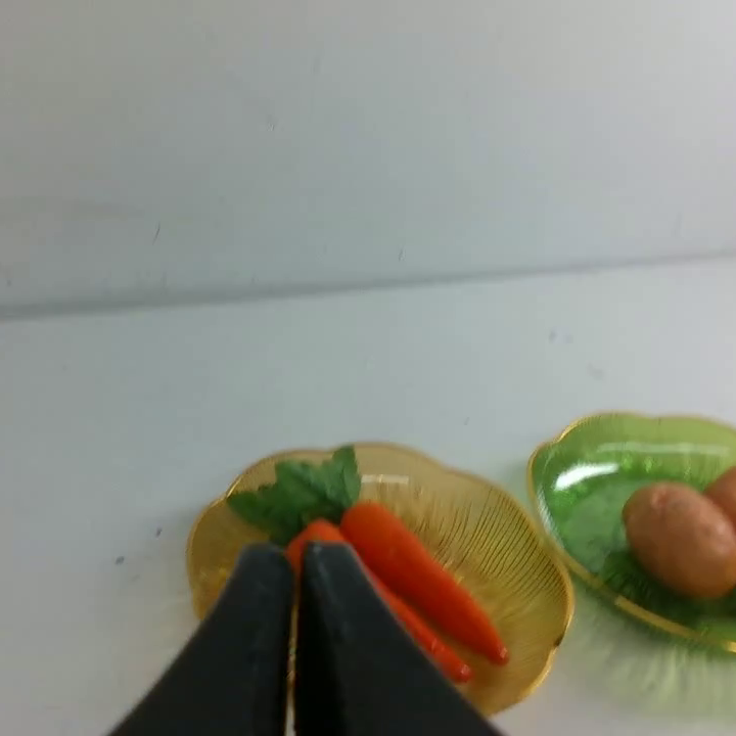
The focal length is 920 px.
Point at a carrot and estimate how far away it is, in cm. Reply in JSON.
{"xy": [400, 560], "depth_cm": 58.7}
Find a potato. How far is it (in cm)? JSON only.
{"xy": [686, 548], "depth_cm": 60.7}
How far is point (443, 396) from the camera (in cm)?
84.0
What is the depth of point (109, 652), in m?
0.577
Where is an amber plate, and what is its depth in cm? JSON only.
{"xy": [463, 514], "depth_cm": 66.5}
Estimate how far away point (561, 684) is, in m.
0.588
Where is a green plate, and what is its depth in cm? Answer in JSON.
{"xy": [617, 451], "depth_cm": 75.3}
